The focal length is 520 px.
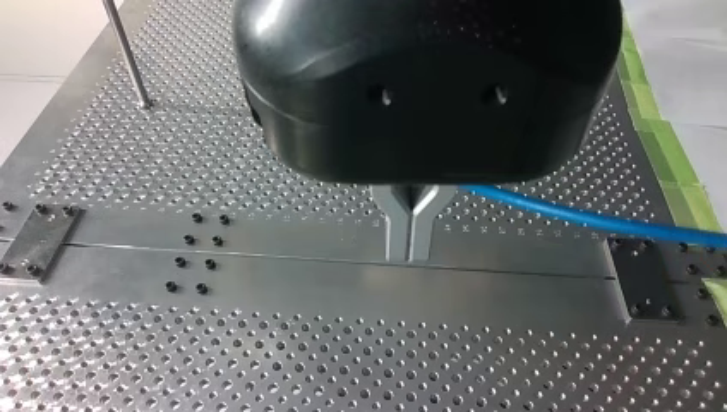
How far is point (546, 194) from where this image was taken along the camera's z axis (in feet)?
2.00

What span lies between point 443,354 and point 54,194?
1.533 feet

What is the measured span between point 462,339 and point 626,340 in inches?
6.08

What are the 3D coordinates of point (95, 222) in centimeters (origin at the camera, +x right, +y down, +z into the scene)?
(-29.9, 0.0, 57.1)

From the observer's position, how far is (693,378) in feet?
1.53

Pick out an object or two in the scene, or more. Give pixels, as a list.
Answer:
- cable (530, 203)

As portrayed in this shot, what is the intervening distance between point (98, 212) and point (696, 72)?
0.86m

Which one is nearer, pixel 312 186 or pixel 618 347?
pixel 618 347

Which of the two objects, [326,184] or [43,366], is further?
[326,184]

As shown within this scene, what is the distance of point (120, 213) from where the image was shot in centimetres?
57.9

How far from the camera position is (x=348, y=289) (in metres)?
0.52

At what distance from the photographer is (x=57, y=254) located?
53.9 cm

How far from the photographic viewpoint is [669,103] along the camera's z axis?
28.77 inches

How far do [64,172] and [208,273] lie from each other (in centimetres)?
24.3

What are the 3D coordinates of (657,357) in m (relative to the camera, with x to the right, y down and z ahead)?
(0.264, 0.124, 0.480)

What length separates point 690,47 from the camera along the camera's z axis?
84.3 cm

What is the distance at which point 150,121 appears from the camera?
2.240ft

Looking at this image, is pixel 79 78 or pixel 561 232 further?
pixel 79 78
